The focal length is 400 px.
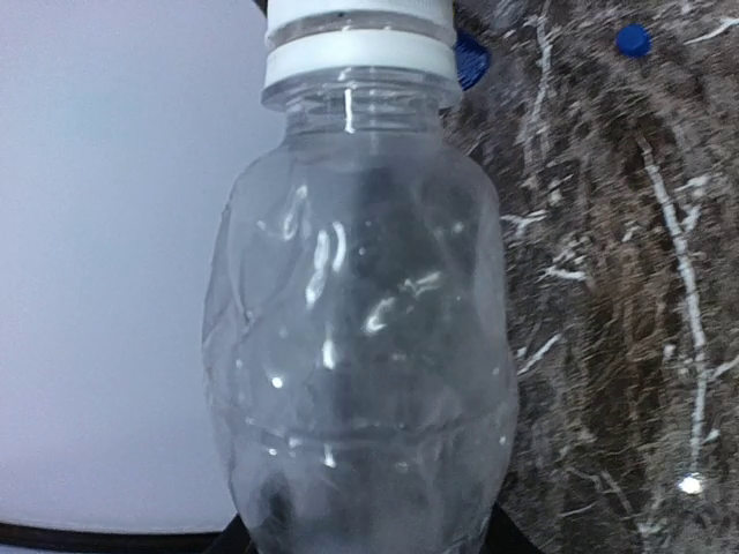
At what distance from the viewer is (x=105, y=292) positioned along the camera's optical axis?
0.430m

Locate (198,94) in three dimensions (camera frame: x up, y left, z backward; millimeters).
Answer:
(250, 219, -467)

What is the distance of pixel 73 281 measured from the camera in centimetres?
40.9

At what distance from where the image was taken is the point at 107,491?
0.433 metres

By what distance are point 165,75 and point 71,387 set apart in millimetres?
432

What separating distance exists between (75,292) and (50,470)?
261 mm

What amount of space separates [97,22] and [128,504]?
691mm

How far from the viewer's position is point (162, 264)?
0.462 metres

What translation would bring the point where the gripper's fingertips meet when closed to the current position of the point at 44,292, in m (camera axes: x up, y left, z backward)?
(0.036, 0.400, -0.297)

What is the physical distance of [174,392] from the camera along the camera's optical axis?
18.72 inches

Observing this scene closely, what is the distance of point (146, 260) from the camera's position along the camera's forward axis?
0.452m

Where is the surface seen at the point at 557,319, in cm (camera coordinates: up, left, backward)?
(-3.4, -16.3, -29.9)

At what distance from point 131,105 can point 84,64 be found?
99mm

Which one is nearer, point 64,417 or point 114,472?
point 64,417

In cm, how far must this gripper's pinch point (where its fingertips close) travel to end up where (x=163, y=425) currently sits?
48.7

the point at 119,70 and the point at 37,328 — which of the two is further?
the point at 119,70

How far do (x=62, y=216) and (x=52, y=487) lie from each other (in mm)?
380

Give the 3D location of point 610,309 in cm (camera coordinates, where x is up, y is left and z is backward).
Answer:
(-2.4, -19.2, -26.2)

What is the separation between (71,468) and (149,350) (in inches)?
8.74

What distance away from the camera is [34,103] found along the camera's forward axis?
358mm

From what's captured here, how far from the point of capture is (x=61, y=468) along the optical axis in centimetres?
39.9

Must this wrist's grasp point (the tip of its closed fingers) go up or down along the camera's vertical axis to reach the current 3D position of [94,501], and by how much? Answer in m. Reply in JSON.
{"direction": "down", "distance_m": 0.270}

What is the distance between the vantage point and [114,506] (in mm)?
437
